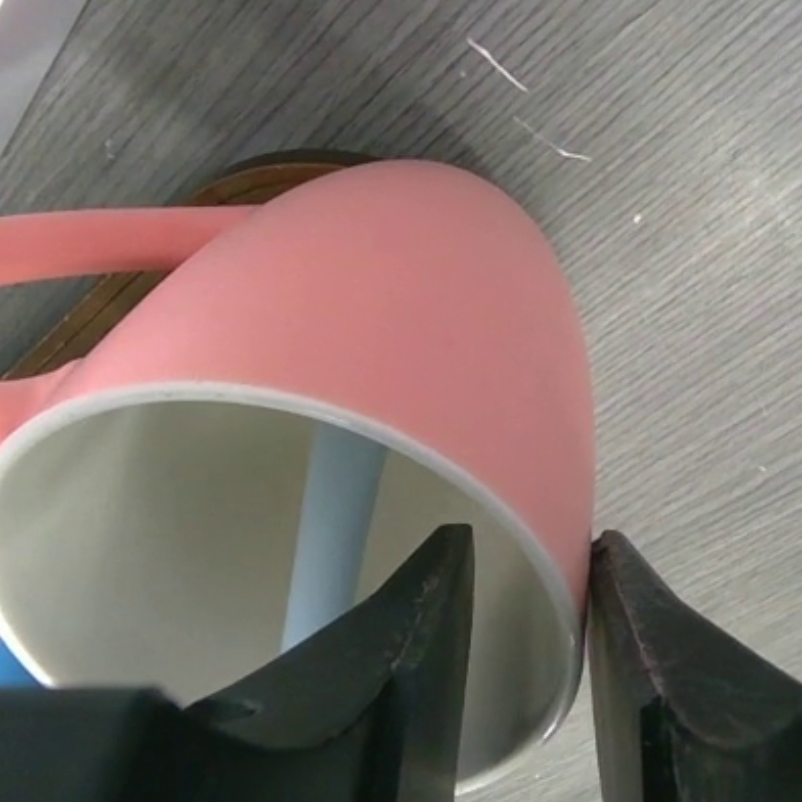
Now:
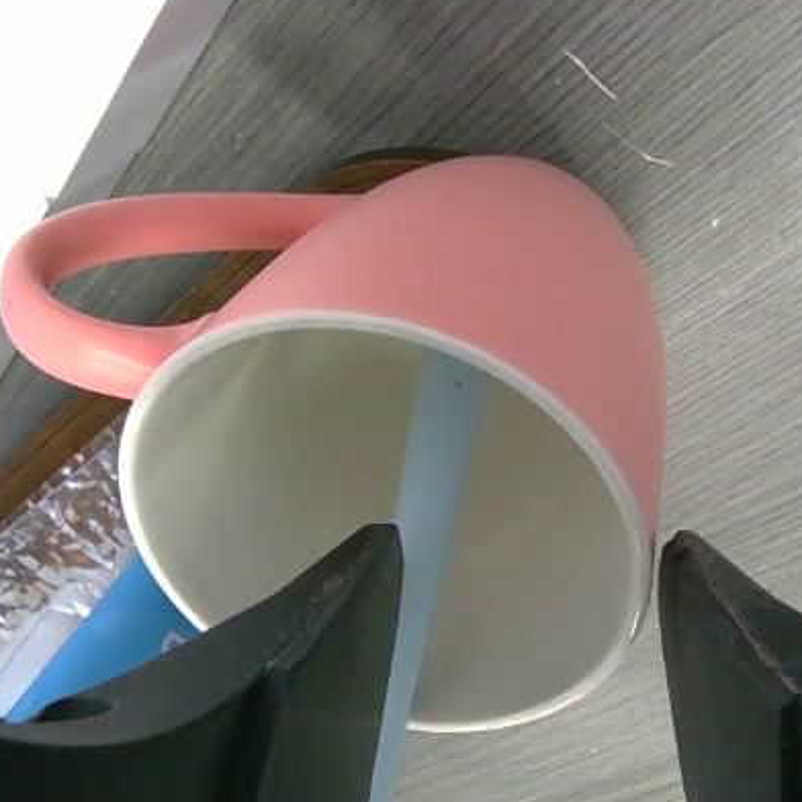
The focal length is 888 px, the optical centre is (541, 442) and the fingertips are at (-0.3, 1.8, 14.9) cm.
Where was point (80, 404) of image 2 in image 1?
out of view
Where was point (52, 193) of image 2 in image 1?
out of view
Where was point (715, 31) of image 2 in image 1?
[628, 16]
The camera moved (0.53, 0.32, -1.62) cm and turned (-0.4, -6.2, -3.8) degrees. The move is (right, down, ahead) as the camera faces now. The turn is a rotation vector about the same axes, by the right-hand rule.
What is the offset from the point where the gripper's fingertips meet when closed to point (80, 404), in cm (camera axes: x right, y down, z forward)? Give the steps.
Match in image 1: out of view, so can't triangulate
Depth ≈ 27.0 cm
Right of the camera = (x − centre x) × depth ÷ focal length = (80 − 541) × 27.0 ÷ 888 = -14.0 cm
Down from the camera = (y − centre y) × depth ÷ focal length = (404 − 442) × 27.0 ÷ 888 = -1.2 cm
From the fingertips = (right, down, depth) − fingertips = (-14.0, -1.2, 27.0) − (-0.3, 1.8, 14.9) = (-13.7, -3.0, 12.1) cm
Between the fingers? no
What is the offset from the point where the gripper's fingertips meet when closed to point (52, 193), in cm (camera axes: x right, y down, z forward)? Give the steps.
Match in image 1: out of view, so can't triangulate
Depth ≈ 21.2 cm
Right of the camera = (x − centre x) × depth ÷ focal length = (52 − 541) × 21.2 ÷ 888 = -11.7 cm
Down from the camera = (y − centre y) × depth ÷ focal length = (193 − 442) × 21.2 ÷ 888 = -5.9 cm
From the fingertips = (right, down, depth) − fingertips = (-11.7, -5.9, 21.2) − (-0.3, 1.8, 14.9) = (-11.4, -7.7, 6.3) cm
Between the fingers? no
